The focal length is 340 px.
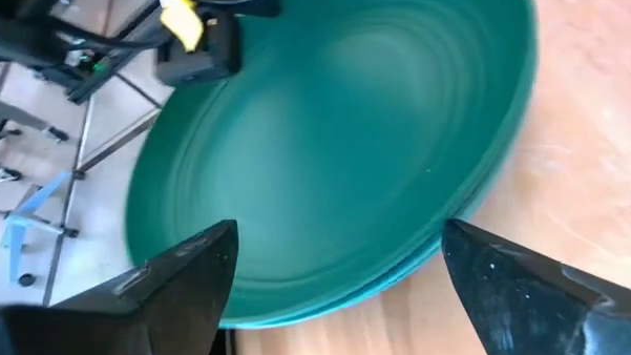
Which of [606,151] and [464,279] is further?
[606,151]

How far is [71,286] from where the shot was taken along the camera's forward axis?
166.2 centimetres

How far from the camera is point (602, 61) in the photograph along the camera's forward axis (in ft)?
0.543

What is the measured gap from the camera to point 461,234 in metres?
0.099

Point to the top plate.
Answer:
(334, 137)

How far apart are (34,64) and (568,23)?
25.0cm

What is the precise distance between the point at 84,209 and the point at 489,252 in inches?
88.34

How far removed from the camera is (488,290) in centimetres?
8.6

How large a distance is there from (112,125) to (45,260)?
847 mm

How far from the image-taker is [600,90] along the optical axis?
0.162 m

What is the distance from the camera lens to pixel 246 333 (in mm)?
217

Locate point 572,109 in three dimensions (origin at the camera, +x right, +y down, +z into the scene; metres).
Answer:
(0.125, -0.033, 0.165)

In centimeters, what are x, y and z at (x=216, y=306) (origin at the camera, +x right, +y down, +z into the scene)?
(-2.6, 3.4, 8.9)

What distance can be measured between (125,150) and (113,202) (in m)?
0.312

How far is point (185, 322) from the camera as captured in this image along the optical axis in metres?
0.073

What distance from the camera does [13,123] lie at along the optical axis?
2475 millimetres

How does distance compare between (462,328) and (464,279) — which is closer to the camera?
(464,279)
